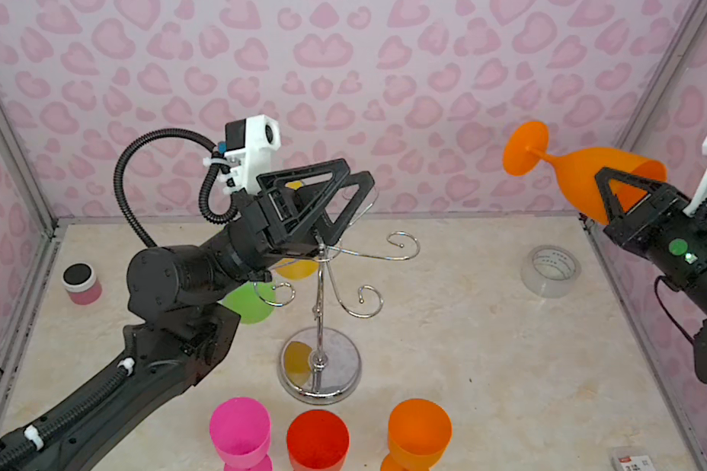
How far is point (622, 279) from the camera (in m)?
1.17
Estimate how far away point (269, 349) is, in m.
1.02
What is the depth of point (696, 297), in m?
0.51
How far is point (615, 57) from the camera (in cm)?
98.5
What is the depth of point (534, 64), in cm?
100.1
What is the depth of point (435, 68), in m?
1.00
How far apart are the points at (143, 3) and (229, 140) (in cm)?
49.8
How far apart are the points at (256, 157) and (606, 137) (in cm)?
87.7
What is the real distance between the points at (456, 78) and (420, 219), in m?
0.31
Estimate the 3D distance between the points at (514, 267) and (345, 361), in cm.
42.1
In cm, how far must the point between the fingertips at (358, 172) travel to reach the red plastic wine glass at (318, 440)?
39.8
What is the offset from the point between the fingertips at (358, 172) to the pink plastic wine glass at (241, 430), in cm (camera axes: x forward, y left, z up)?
28.5, 12.9, -31.2
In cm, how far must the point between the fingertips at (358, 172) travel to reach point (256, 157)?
10.3
